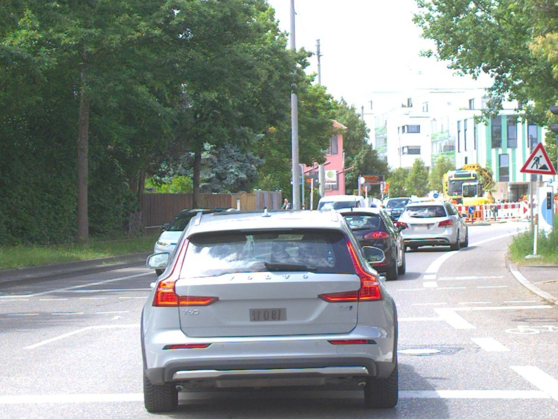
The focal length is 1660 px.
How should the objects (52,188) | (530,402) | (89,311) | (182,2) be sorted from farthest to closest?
1. (52,188)
2. (182,2)
3. (89,311)
4. (530,402)

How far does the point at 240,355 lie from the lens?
11.1 m

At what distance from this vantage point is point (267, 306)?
11.1 m

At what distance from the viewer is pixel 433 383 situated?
1398 cm

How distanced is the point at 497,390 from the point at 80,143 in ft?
131

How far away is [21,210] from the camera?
2016 inches

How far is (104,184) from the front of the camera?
5839 centimetres

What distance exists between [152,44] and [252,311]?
36.7 m

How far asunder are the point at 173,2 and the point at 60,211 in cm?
1079

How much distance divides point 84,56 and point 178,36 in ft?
8.63

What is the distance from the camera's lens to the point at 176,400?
455 inches

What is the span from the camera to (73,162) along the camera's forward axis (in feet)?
181

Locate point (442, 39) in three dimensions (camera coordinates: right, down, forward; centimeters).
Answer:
(398, -411, 4047)

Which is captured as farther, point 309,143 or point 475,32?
point 309,143

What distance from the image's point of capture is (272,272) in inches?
439

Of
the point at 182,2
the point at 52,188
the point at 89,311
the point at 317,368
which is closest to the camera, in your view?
the point at 317,368

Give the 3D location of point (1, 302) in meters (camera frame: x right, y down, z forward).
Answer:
(-4.83, 1.61, 28.70)

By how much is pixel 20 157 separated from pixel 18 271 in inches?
610

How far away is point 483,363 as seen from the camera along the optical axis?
51.3ft

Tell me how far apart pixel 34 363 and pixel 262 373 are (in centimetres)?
615

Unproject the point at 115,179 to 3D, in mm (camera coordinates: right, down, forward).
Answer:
(-5797, -1066, 58428)

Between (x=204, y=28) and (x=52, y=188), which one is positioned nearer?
(x=204, y=28)
